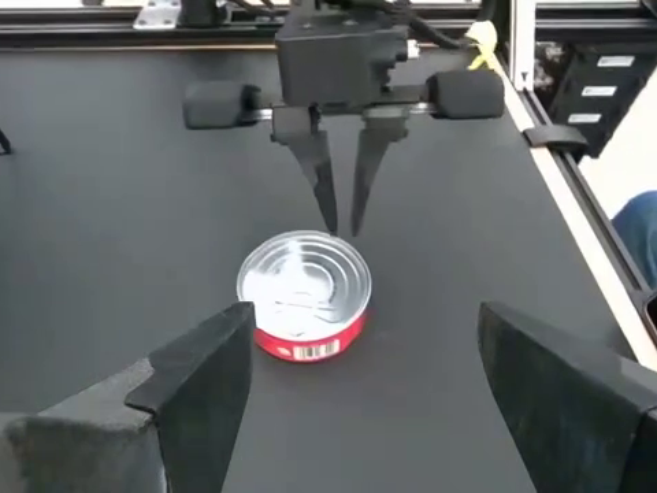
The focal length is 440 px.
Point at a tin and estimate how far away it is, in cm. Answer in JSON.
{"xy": [305, 274], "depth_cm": 29.8}
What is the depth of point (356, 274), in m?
0.292
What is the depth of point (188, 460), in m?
0.070
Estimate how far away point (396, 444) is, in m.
0.260
